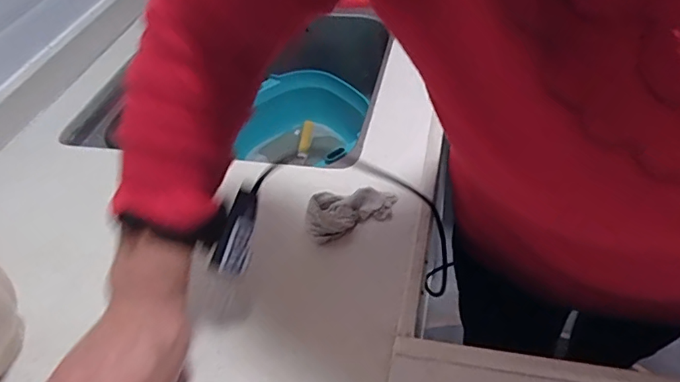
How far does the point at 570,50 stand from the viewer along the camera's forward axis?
0.615 feet

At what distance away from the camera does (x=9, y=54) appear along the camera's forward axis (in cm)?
68.0

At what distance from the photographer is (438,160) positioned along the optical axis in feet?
1.76

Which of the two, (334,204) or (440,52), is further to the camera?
(334,204)

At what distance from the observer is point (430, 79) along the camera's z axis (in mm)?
241

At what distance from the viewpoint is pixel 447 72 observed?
0.738ft

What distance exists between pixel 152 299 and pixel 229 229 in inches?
2.89

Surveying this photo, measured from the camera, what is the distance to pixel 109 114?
0.72 metres

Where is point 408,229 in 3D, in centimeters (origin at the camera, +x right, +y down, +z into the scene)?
(6.7, 3.8, 48.4)

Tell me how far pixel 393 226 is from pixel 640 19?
13.03 inches

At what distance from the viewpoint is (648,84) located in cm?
18.9

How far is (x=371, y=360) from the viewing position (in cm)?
39.7

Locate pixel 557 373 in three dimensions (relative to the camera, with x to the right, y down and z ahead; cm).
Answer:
(16.4, 13.8, 37.0)

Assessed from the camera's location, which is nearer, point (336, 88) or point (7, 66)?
point (7, 66)

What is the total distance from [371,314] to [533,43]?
0.967ft

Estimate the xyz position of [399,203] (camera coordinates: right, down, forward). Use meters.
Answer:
(0.061, 0.013, 0.503)

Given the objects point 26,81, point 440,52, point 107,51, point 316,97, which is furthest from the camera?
point 316,97

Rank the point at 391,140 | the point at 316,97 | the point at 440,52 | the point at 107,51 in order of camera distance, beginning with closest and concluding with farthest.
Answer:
1. the point at 440,52
2. the point at 391,140
3. the point at 107,51
4. the point at 316,97

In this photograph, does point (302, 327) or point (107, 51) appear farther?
point (107, 51)

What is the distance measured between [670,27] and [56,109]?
2.434 ft

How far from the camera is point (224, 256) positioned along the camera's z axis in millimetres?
386

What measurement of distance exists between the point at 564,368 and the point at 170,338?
0.958 feet

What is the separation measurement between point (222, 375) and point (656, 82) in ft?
1.19
